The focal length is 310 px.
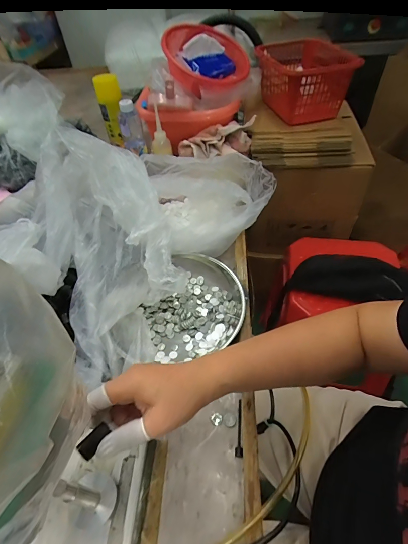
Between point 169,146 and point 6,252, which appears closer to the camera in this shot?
point 6,252

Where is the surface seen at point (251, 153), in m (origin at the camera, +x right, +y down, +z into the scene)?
(0.120, -0.298, 0.765)

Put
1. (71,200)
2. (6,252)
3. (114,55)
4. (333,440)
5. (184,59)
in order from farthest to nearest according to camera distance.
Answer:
(114,55) > (184,59) > (71,200) > (333,440) > (6,252)

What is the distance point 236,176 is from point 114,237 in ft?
0.87

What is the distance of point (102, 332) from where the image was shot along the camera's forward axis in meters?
0.45

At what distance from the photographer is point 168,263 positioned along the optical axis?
1.643 ft

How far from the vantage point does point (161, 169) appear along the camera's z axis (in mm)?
597

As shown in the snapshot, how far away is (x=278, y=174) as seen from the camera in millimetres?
806

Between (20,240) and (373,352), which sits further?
(20,240)

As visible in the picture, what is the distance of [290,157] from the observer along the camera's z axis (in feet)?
2.48

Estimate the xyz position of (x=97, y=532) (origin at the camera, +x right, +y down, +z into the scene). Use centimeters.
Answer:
(-11.0, 26.9, 31.5)

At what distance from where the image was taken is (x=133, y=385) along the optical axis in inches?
10.82

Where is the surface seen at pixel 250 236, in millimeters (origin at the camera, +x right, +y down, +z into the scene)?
(150, -116, 985)

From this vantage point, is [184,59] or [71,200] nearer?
[71,200]

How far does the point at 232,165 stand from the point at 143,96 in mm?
380

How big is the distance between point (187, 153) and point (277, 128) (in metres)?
0.24

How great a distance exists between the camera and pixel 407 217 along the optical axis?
1.23 metres

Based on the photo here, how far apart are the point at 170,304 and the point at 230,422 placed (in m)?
0.21

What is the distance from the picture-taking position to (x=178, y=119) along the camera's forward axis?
0.78m

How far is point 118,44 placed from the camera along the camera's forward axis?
1147 millimetres

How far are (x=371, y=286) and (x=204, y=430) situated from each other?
49.7 cm

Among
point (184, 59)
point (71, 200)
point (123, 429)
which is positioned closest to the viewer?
point (123, 429)

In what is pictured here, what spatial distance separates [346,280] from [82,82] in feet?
4.93
